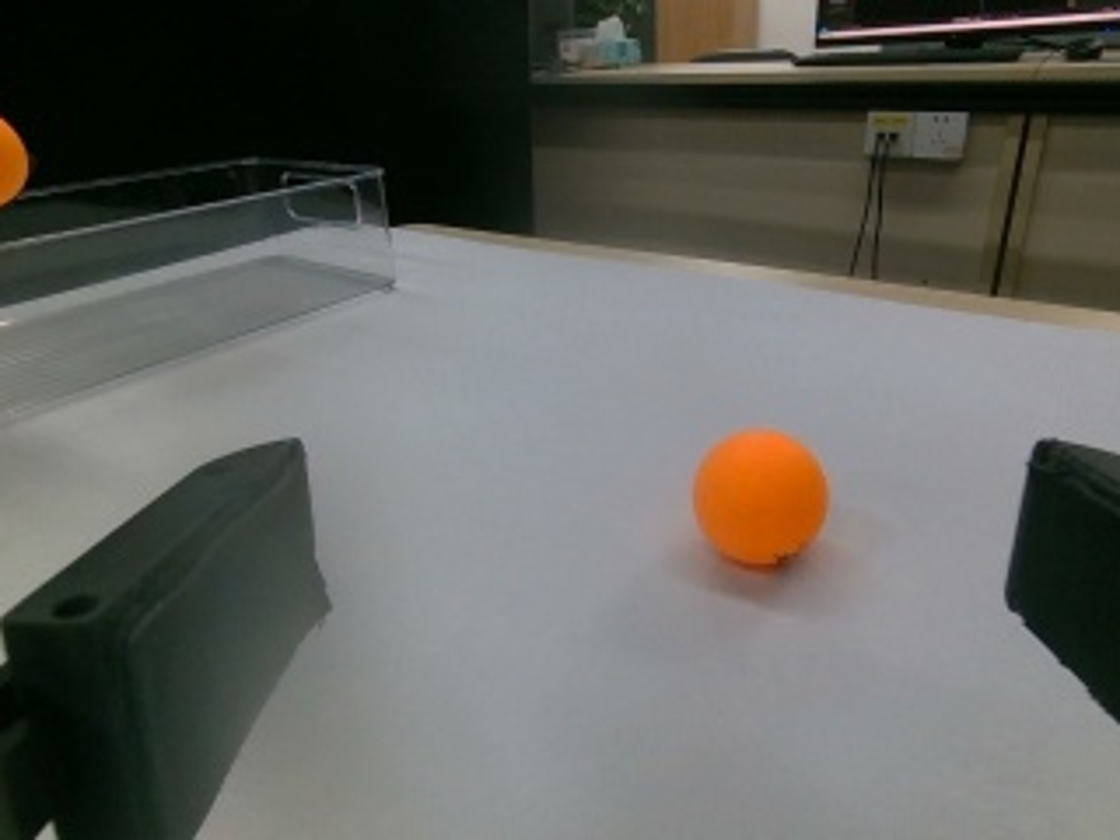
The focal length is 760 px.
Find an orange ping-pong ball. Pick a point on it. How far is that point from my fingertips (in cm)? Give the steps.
Where the fingertips would meet: at (649, 478), depth ≈ 11.2 cm
Orange ping-pong ball: at (757, 481), depth ≈ 21.1 cm
Ahead = object depth - fingertip depth = 21.1 - 11.2 = 9.9 cm
Right of the fingertips ≈ 3.8 cm
Down from the fingertips ≈ 0.8 cm
Total distance = sqrt(ahead^2 + right^2 + down^2) = sqrt(9.9^2 + 3.8^2 + 0.8^2) = 10.6 cm
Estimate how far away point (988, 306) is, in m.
0.48
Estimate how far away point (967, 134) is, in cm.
131.1
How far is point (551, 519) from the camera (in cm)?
25.9
